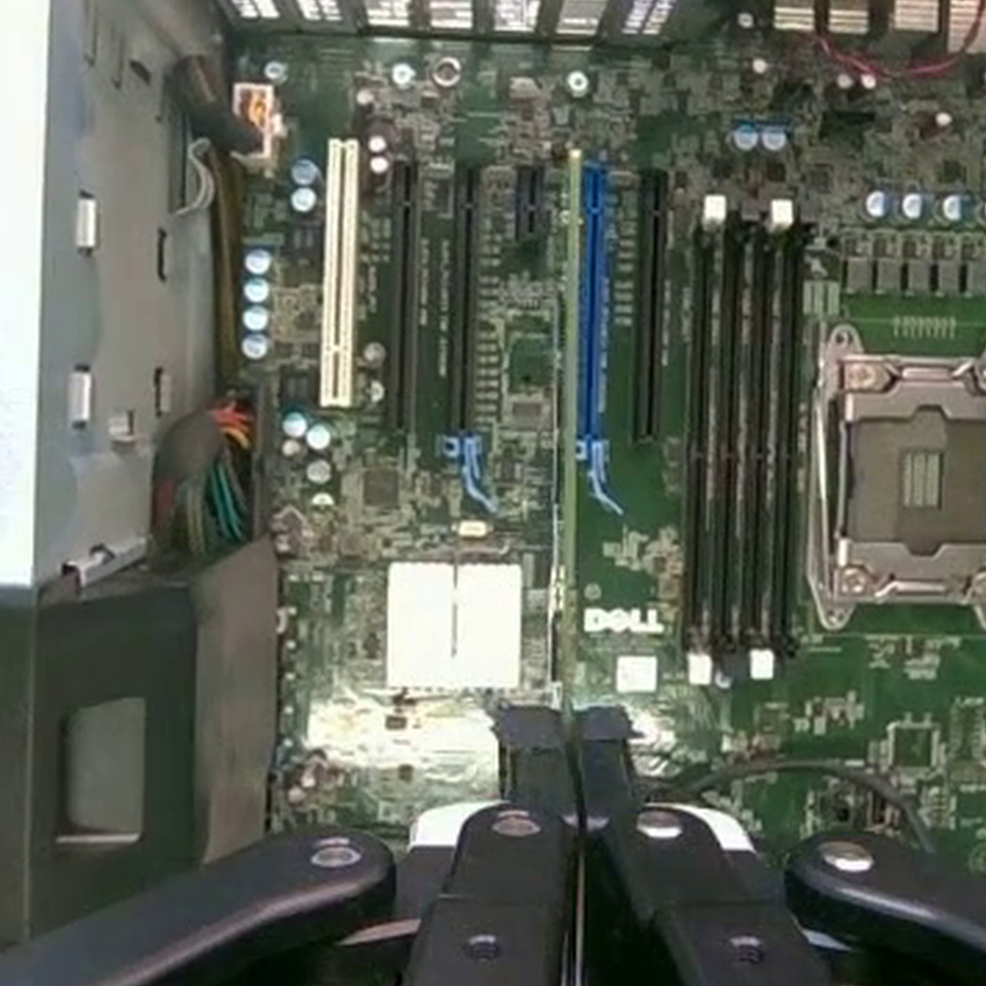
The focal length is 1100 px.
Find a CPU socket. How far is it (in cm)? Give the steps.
Location: (923, 513)
Edges: (921, 603), (931, 359)
Apparent size = √((931 - 921)² + (603 - 359)²) = 244 px
True size ≈ 8.3 cm
Depth = focal length × true size / apparent size = 1100 × 8.3 / 244 = 37.4 cm
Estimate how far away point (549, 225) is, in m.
0.368
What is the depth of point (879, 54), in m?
0.371
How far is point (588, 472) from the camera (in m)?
0.366
